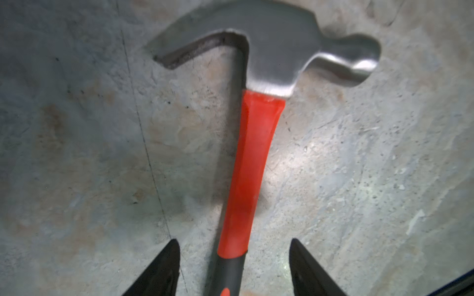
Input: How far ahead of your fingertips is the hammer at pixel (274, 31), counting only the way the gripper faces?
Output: 1.2 inches or so.
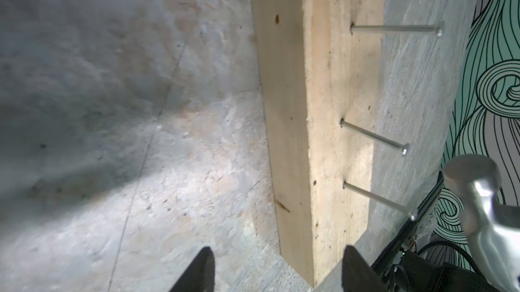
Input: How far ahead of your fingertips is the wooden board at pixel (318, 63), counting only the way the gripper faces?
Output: 2.3 inches or so.
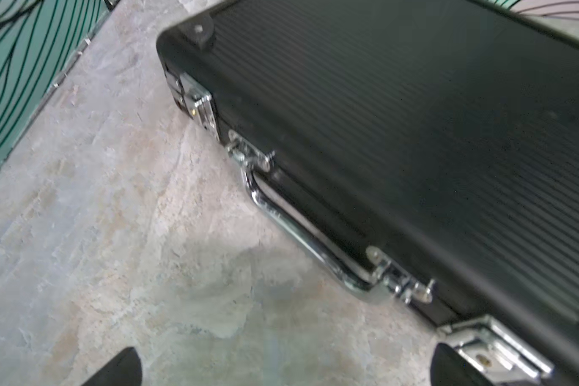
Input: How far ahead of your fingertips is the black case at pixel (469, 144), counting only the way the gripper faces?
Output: 3.5 inches or so.
